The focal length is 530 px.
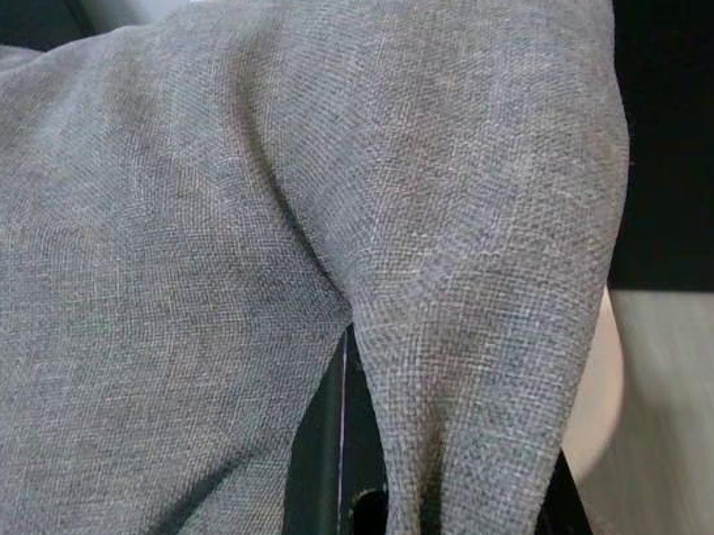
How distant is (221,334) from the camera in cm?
10.5

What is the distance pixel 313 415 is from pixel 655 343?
988 mm

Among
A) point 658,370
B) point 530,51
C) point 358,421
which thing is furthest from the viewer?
point 658,370

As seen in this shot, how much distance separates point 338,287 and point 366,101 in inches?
1.39

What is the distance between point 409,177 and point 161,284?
5.5 cm

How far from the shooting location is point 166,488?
94mm

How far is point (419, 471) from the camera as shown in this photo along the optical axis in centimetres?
6.4

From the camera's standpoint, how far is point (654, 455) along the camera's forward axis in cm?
79.9

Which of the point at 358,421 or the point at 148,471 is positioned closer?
the point at 358,421

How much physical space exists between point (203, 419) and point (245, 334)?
0.017 m

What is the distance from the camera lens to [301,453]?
0.236ft

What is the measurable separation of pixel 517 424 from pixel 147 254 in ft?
0.256

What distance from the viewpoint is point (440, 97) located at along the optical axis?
0.302 ft

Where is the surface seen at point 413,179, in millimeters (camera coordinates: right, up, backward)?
(9, 14, -84)

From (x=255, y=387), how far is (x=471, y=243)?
0.053m

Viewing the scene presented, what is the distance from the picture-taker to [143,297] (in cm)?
10.5

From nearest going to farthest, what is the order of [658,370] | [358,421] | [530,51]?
[358,421] → [530,51] → [658,370]

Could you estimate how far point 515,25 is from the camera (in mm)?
98

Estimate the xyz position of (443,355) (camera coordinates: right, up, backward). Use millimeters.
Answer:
(11, -11, -67)

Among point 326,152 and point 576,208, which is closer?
point 576,208

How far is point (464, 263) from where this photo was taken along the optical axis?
72 millimetres

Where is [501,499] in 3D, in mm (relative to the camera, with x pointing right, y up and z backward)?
(17, -27, -62)

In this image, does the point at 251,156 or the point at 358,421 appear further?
the point at 251,156
